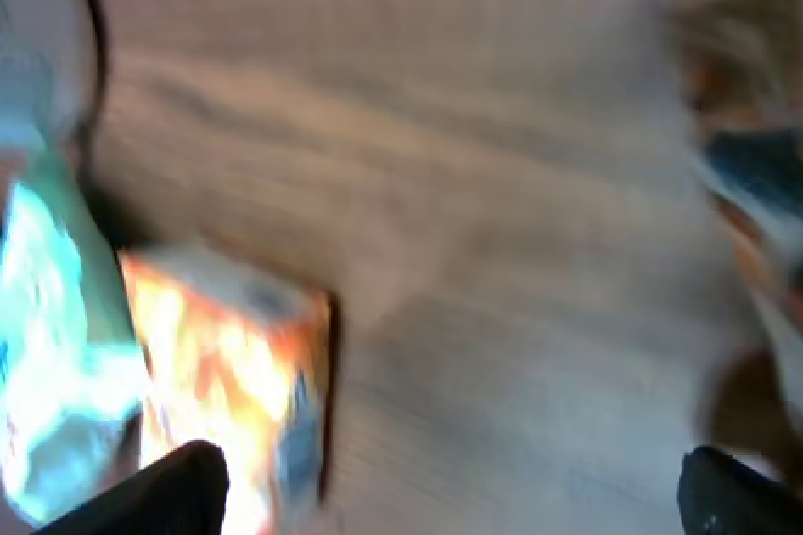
Quick sanity check: is the wipes at (29, 333) closer than 30 cm to the end effector tips? (yes/no)
Yes.
How far is it, along the gripper's heading, from the fingertips to the orange pack at (224, 389)?
3.0 cm.
How much do the fingers need to go left or right to get in line with the orange pack at (224, 389)?
Left 5.3 cm.
